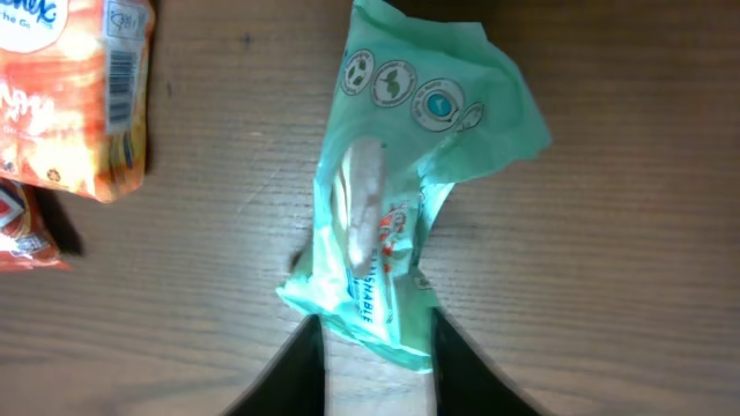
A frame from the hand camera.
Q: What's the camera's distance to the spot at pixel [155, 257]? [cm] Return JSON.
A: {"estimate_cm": 17.7}
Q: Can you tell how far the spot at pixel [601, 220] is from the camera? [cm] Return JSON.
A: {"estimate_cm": 15.4}
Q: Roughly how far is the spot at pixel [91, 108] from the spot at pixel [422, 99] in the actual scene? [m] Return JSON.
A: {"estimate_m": 0.110}
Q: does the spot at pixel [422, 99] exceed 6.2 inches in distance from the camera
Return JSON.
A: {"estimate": false}
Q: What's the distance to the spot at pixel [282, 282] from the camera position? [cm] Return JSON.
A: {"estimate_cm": 17.6}
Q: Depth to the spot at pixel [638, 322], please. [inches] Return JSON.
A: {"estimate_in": 6.6}
